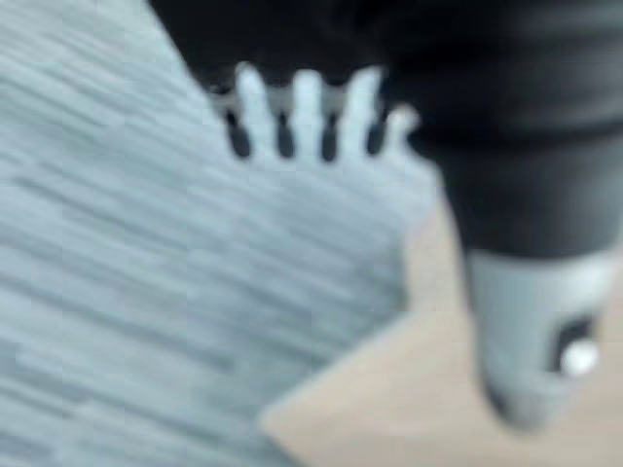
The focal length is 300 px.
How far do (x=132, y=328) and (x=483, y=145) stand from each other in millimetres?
588

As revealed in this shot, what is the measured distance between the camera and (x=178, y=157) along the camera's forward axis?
78.2 centimetres

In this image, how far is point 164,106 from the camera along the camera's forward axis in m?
0.861

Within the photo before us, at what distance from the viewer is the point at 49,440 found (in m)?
0.392

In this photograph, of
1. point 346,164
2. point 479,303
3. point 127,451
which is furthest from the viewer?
point 346,164

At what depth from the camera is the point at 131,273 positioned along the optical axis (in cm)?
56.4

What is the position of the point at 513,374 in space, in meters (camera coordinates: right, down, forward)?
(0.065, 0.041, 0.102)

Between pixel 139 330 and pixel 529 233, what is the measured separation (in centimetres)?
58.4

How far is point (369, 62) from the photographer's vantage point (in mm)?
71

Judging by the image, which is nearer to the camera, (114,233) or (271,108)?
(271,108)

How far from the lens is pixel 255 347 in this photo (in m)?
0.586

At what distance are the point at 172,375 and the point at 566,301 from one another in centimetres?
55.3

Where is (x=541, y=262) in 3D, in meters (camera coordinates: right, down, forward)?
(0.054, 0.003, 0.073)

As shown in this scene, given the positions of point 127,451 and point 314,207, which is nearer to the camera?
point 127,451

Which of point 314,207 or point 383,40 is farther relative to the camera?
point 314,207

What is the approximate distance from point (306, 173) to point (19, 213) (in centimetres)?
68.7

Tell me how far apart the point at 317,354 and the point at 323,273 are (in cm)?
21.1

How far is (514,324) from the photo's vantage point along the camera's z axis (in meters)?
0.089

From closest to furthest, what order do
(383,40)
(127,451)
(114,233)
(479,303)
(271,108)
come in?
(383,40), (479,303), (271,108), (127,451), (114,233)

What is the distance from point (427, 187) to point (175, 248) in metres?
1.049

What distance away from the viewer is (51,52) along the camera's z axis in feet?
2.575

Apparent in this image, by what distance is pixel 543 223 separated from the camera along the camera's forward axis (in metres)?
0.067

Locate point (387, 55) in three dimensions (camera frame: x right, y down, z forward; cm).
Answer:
(1.4, -4.0, 6.3)
